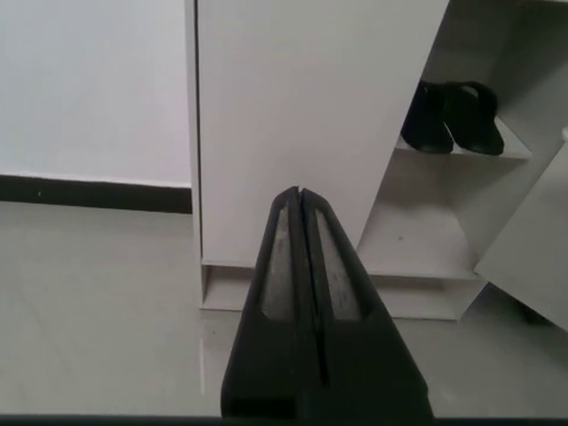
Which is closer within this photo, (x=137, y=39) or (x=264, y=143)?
(x=264, y=143)

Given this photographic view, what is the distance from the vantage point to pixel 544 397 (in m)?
0.66

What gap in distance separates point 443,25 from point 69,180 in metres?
0.75

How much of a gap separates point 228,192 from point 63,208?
52.1 cm

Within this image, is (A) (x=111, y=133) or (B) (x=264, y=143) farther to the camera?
(A) (x=111, y=133)

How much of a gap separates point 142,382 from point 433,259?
0.51 meters

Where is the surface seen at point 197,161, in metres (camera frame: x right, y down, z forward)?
(-0.100, -0.059, 0.442)

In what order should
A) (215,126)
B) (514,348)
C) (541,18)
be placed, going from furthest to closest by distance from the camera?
1. (514,348)
2. (541,18)
3. (215,126)

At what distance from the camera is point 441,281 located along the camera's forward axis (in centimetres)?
77.7

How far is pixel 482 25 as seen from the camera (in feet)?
2.10

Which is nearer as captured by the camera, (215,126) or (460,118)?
(215,126)

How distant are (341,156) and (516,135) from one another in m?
0.32

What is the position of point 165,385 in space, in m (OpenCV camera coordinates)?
(-0.182, 0.263, 0.580)

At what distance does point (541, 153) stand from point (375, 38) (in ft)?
1.08

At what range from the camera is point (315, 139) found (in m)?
0.44

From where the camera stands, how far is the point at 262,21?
350 millimetres

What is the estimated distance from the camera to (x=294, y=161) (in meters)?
0.46

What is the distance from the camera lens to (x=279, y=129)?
42.7 centimetres

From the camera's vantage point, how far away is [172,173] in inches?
30.71

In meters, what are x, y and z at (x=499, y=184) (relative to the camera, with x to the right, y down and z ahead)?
(0.343, -0.046, 0.632)

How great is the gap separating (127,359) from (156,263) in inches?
7.58

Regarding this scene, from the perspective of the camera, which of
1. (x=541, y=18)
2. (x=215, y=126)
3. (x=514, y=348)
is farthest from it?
(x=514, y=348)

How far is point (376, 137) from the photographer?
44.8cm
